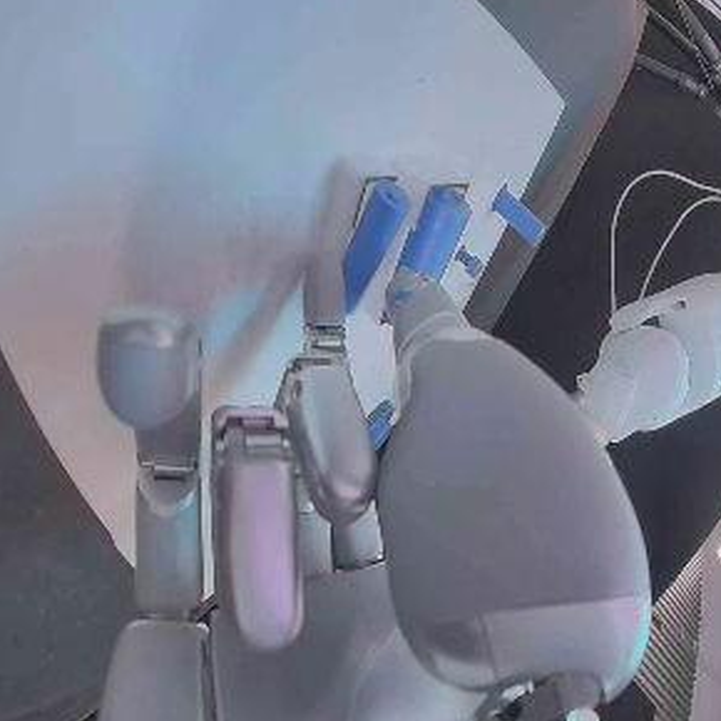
1. Is the camera more than 200mm away from the spot at [259, 83]? Return a boolean.
False
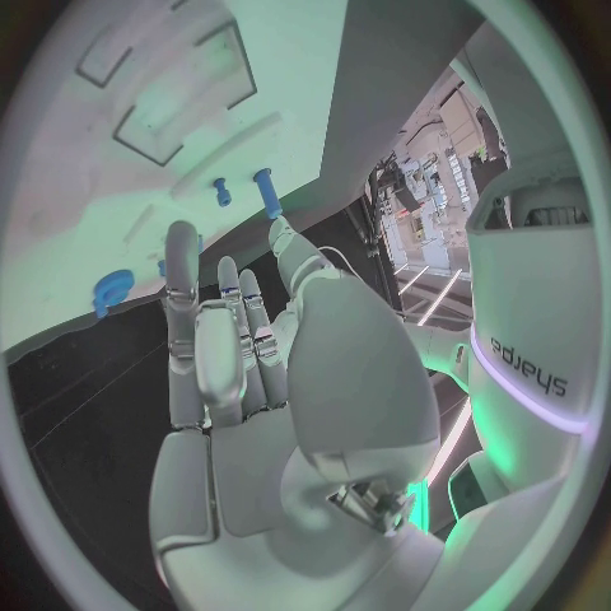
2. Is the camera more than 8000mm away from the spot at [443, 289]? Return a boolean.
False
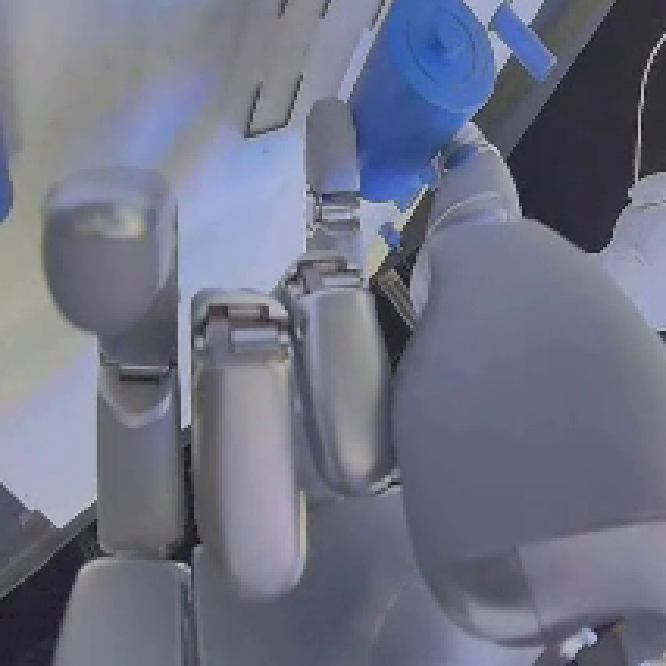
3. Is the camera more than 50mm away from the spot at [329, 35]? Return a boolean.
True
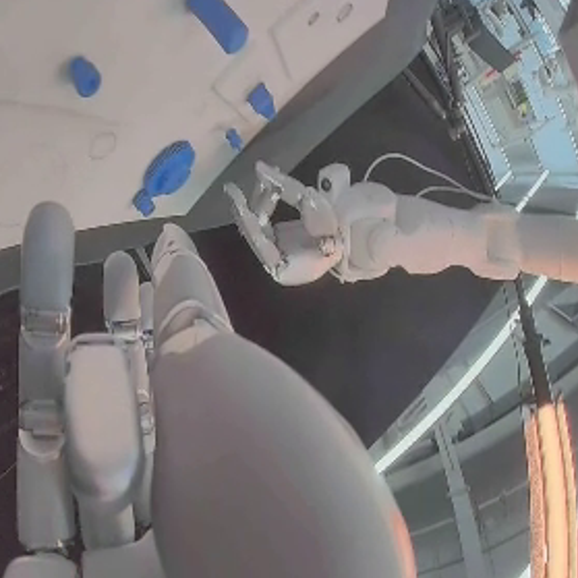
4. Is the camera more than 600mm away from the spot at [371, 344]? Return a boolean.
True
